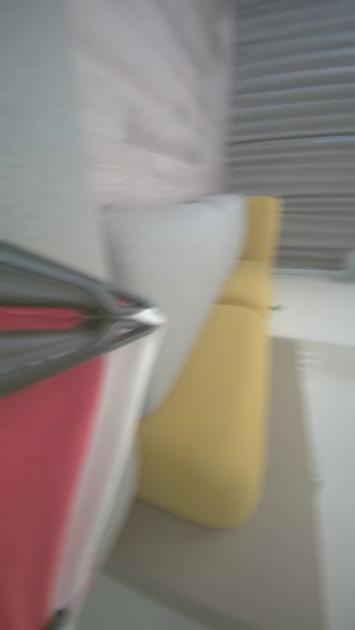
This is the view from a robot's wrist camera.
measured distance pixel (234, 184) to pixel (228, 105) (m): 0.86
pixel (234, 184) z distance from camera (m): 3.17
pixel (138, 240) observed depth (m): 0.55
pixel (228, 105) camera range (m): 2.66
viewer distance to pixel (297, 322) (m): 1.97
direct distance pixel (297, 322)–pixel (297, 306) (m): 0.35
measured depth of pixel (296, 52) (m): 2.38
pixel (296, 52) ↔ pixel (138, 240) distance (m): 3.52
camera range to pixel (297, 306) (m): 2.25
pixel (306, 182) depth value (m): 2.89
